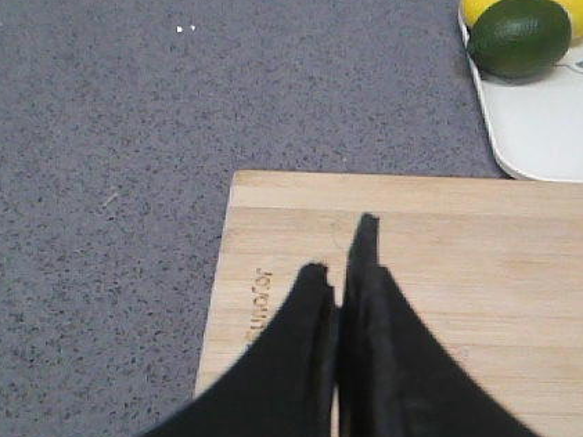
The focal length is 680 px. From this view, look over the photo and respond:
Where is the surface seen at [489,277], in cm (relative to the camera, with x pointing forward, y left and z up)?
(38.0, -11.2, -3.3)

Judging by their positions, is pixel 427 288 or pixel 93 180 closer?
pixel 427 288

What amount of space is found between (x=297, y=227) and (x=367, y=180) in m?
0.062

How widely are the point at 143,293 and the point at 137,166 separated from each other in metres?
0.109

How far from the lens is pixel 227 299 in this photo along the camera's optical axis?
369 millimetres

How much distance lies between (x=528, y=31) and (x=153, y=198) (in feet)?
1.002

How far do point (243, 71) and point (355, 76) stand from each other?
9.2 centimetres

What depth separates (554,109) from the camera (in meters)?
0.515

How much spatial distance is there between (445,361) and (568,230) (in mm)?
351

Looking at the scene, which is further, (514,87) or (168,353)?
(514,87)

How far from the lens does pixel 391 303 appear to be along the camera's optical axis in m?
0.104

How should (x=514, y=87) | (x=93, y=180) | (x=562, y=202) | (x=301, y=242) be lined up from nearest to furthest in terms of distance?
(x=301, y=242)
(x=562, y=202)
(x=93, y=180)
(x=514, y=87)

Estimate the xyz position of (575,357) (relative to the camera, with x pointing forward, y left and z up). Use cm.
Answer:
(34.3, -14.4, -7.1)

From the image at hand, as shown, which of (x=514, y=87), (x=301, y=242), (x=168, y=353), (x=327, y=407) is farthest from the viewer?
(x=514, y=87)

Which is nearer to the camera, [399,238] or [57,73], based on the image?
[399,238]

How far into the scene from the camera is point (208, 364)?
1.122 feet

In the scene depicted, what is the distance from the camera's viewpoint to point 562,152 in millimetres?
477

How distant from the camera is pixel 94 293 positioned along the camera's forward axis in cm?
39.4

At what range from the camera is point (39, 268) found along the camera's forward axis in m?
0.406

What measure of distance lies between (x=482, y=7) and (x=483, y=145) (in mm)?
146

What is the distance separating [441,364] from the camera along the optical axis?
88 millimetres

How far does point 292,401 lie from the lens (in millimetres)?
77

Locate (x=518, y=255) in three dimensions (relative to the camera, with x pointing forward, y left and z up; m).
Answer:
(0.392, -0.133, -0.022)
